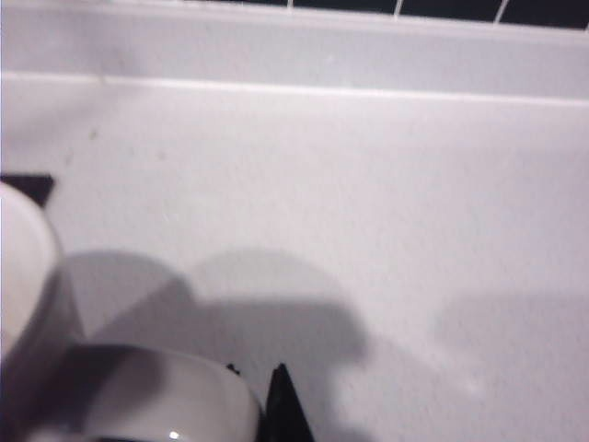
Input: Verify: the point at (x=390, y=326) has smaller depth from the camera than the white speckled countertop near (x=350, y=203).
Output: yes
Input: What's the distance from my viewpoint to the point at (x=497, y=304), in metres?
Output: Somewhere near 0.206 m.
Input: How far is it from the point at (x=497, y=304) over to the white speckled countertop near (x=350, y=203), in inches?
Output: Close to 3.7 in.
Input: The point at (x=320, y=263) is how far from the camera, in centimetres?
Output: Around 21.2 cm.
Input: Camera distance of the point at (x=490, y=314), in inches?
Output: 7.9 in from the camera.
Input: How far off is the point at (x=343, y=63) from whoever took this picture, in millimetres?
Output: Close to 313 mm.
